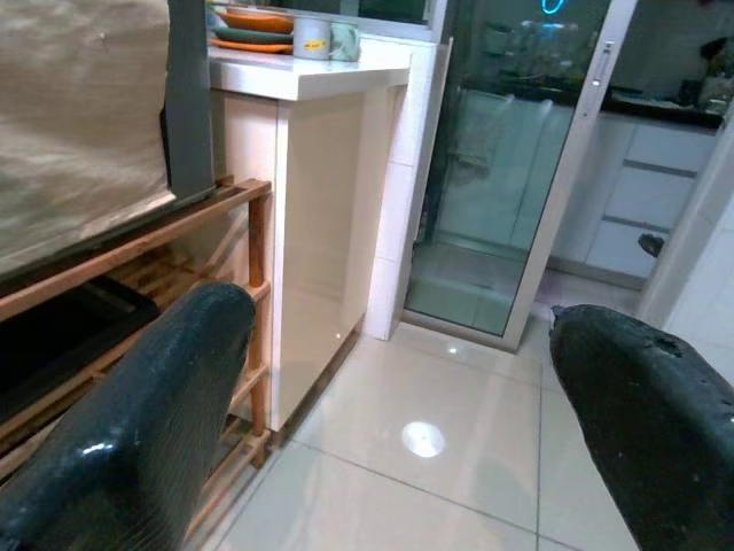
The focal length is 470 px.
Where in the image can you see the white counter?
(304, 80)

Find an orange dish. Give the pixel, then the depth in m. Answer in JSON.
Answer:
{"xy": [252, 20], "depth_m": 0.944}

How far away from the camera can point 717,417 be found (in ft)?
0.20

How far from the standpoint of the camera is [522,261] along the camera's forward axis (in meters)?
1.33

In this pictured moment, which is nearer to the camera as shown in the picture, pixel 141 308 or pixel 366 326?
pixel 141 308

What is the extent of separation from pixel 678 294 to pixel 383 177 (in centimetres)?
74.5

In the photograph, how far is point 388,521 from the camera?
3.001 feet

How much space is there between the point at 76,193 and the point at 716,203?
1176mm

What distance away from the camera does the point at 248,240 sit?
760 mm

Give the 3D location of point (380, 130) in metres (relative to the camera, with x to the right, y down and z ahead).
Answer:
(0.028, -0.315, 1.051)

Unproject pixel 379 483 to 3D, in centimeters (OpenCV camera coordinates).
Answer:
(2.4, 45.1, 98.0)

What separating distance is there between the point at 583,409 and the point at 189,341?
73mm

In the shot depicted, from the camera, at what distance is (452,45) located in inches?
45.21

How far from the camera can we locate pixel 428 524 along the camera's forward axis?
92.0cm

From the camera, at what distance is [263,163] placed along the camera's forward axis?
72.1 cm

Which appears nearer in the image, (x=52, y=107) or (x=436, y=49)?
(x=52, y=107)

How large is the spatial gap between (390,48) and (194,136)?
67.8 centimetres

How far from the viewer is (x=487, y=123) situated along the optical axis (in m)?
1.22

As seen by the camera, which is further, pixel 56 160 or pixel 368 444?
pixel 368 444
